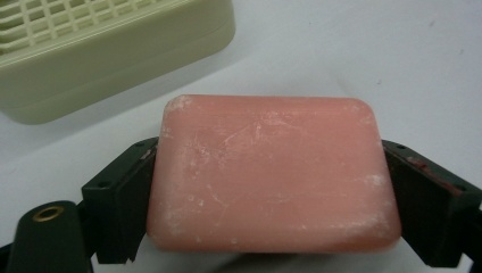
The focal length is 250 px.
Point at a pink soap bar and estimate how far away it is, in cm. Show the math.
Pixel: (272, 184)
Opposite edges: (154, 172), (389, 176)
Span in pixels = √((389 - 154)² + (176 - 172)²) = 235 px
Physical span ≈ 7.1 cm
Distance = focal length · physical span / span in pixels = 250 · 7.1 / 235 = 7.6 cm
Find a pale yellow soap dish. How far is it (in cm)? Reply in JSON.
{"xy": [84, 48], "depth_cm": 9.6}
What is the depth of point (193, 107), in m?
0.081
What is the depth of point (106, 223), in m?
0.063
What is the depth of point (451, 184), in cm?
6.2
